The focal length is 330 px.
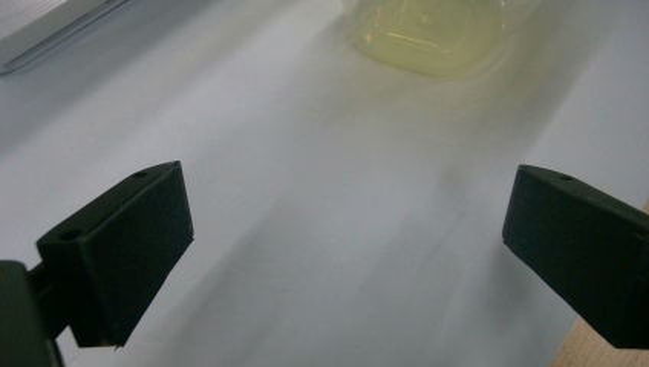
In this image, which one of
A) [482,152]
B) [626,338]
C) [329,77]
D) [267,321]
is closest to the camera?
[626,338]

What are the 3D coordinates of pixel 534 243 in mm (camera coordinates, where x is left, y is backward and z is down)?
(-53, -83, 15)

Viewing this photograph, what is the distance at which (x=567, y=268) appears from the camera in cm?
7.4

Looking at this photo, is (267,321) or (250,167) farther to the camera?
(250,167)

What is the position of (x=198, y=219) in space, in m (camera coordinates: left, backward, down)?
(0.048, -0.125, 0.013)

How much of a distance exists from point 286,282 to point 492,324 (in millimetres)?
66

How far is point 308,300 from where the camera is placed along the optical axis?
0.11 m

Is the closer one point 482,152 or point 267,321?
point 267,321

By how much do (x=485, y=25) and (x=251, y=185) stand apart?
0.14 meters

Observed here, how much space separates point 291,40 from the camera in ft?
0.54

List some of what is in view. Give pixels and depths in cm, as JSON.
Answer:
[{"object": "container", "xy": [429, 34], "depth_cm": 15.9}]

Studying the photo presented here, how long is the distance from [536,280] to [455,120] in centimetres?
6.7

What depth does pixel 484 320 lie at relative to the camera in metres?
0.10

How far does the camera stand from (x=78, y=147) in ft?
0.47

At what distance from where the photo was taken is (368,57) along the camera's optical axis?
15.5 cm

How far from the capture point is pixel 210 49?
16.4 centimetres

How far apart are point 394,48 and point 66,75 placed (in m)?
0.16

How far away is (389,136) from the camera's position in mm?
135
